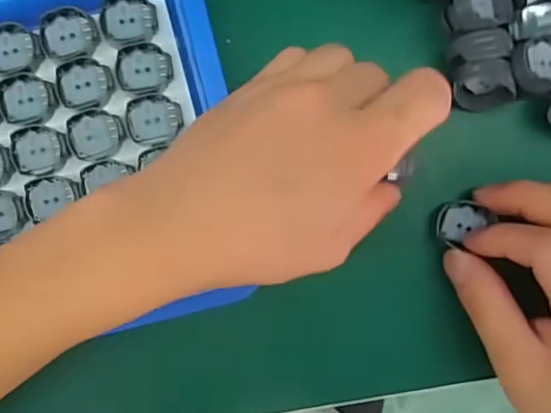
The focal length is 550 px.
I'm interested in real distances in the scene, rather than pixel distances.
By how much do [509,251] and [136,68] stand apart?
19.4 cm

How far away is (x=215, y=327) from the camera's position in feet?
1.070

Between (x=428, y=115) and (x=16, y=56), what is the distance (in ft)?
0.651

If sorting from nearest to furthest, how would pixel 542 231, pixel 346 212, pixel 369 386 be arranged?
pixel 346 212 → pixel 542 231 → pixel 369 386

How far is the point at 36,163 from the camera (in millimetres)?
266

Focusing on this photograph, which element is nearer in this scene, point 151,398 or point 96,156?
point 96,156

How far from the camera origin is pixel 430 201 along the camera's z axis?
306mm

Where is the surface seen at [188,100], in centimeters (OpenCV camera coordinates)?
(-4.5, -5.4, 27.6)

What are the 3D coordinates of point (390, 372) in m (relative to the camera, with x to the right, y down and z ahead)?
(0.064, 0.095, 0.323)

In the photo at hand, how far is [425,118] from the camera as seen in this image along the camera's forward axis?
20.4 cm

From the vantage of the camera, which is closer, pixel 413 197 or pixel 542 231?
pixel 542 231

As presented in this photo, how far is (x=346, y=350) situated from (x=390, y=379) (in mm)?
28

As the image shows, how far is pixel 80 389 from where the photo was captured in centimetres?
28.3

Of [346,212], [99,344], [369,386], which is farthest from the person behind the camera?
[369,386]

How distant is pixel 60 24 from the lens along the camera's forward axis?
0.263 metres

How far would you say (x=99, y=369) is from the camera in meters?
0.290

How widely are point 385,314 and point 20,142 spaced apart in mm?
221

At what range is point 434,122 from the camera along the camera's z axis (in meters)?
0.208

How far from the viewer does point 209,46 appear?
0.257 metres

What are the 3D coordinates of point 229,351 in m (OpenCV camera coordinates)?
(-0.028, 0.087, 0.328)

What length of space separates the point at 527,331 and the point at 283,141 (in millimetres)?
149

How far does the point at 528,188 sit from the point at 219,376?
0.634 ft
